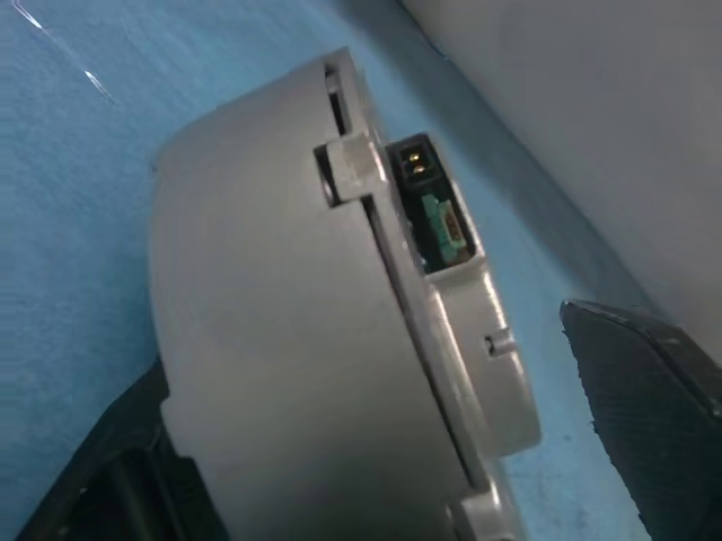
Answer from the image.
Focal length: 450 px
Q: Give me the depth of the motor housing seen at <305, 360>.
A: Roughly 5.9 centimeters from the viewpoint.
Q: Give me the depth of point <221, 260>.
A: Roughly 6.4 centimeters from the viewpoint.
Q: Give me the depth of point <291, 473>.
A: Roughly 5.9 centimeters from the viewpoint.
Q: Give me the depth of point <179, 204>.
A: Roughly 6.9 centimeters from the viewpoint.
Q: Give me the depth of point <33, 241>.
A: Roughly 10.0 centimeters from the viewpoint.
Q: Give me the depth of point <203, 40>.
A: Roughly 19.8 centimeters from the viewpoint.
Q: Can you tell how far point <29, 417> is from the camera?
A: I'd estimate 8.2 centimeters.
